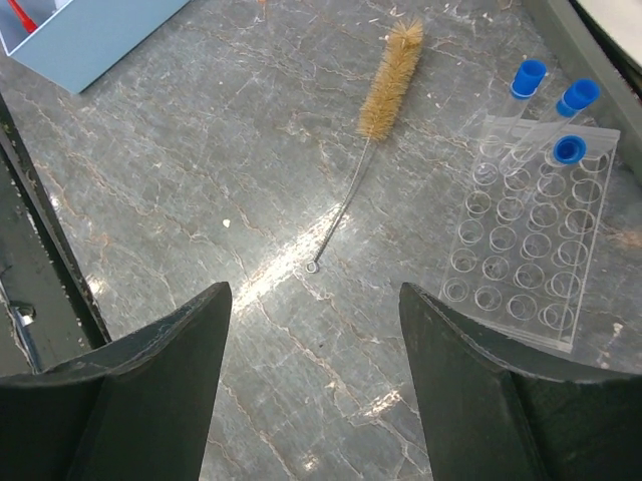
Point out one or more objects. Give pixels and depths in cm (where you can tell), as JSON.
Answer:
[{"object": "amber brush", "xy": [388, 80], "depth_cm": 29.4}, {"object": "clear tube rack", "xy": [532, 251]}]

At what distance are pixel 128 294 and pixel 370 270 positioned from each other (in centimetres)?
22.1

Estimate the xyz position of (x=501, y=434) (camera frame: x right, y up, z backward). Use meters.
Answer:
(0.033, -0.035, -0.070)

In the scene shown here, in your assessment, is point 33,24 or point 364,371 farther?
point 33,24

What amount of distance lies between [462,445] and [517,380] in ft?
0.109

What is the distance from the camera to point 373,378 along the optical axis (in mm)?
276

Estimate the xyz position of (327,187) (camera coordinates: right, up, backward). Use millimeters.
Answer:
(7, 42, -312)

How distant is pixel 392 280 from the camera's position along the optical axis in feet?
0.930

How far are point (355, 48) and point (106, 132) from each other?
0.859ft

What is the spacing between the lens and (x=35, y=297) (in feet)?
1.259

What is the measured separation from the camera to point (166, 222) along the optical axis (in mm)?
354

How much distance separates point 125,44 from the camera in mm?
397

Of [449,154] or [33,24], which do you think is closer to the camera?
[449,154]

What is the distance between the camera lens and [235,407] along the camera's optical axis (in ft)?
0.993

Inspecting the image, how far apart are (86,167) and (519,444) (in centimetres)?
44.2

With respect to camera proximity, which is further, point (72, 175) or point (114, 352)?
point (72, 175)

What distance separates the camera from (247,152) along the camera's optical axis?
1.119ft

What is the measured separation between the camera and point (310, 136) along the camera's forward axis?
325 millimetres
